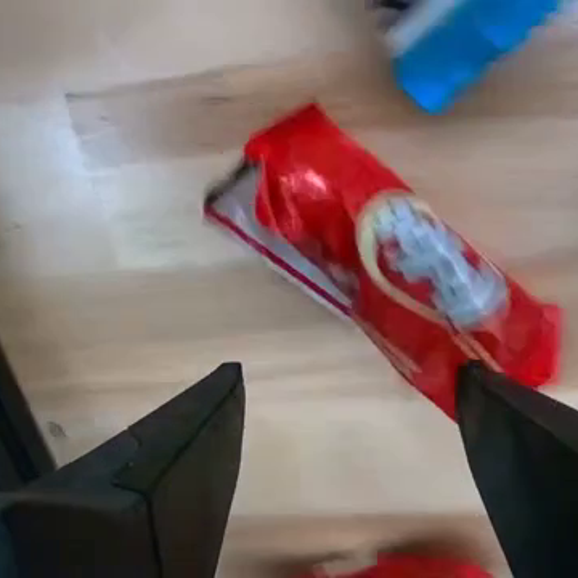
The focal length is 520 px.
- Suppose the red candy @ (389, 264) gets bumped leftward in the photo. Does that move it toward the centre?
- Yes.
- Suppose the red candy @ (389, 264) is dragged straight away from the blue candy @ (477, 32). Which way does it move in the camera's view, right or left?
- Left.
